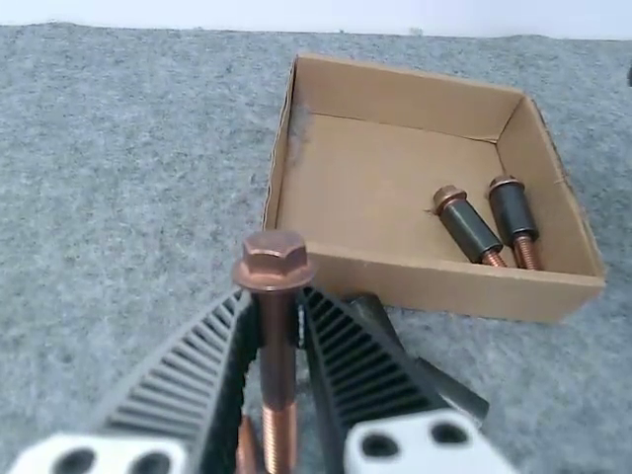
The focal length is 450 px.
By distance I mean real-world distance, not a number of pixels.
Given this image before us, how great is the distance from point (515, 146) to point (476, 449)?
287 millimetres

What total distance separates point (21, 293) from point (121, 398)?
0.17m

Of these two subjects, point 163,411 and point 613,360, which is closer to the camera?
point 163,411

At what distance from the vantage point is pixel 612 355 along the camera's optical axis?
0.777 ft

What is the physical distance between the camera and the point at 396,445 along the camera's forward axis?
0.238 feet

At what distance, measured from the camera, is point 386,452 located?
7.4cm

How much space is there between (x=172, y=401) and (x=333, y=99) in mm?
274

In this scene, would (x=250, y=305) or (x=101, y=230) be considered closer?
(x=250, y=305)

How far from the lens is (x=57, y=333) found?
207 mm

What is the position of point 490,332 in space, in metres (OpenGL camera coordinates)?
(0.094, -0.050, -0.234)

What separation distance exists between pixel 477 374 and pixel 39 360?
0.20 m

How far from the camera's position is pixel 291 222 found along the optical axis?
269 mm

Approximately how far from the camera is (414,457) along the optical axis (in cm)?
7.0

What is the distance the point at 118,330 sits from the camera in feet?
0.69

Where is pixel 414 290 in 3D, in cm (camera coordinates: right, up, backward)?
(5.2, -2.8, -22.2)

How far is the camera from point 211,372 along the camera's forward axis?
0.299ft

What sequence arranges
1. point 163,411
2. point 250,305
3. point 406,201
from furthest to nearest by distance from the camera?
point 406,201 → point 250,305 → point 163,411
